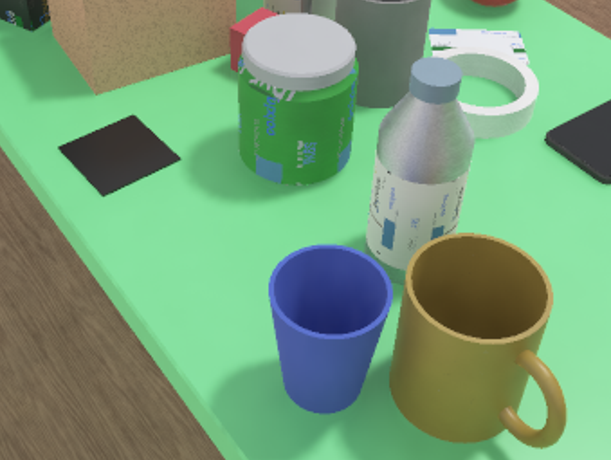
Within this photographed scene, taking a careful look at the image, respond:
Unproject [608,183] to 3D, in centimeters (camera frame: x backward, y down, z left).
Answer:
(-70.8, -3.6, -23.2)

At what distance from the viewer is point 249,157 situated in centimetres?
69.1

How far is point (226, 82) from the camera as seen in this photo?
2.579ft

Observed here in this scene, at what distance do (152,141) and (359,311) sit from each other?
25.7cm

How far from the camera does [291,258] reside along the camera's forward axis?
529mm

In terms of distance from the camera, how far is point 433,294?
0.567 metres

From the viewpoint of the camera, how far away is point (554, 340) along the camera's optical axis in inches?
23.75

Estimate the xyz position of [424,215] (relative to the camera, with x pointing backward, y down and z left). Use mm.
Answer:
(-583, -9, -75)

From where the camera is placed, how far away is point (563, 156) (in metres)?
0.731

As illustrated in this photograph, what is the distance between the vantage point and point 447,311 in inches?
22.93

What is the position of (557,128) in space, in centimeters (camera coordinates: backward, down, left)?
(-74.5, -8.2, -20.4)

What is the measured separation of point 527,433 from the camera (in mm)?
518

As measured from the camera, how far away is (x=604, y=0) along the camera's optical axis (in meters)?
2.289
